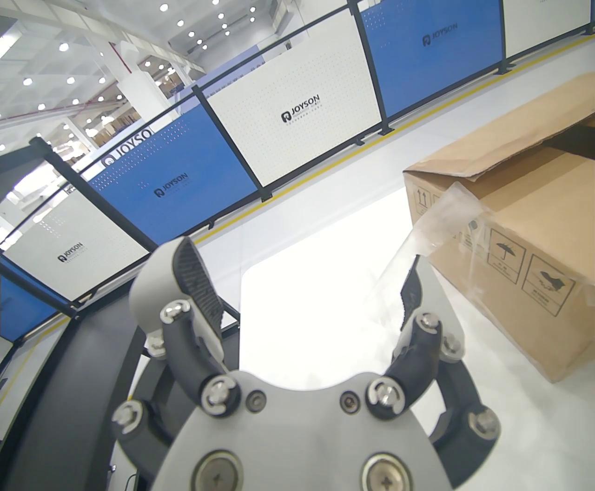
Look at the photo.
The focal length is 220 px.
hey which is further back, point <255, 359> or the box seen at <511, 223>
point <255, 359>
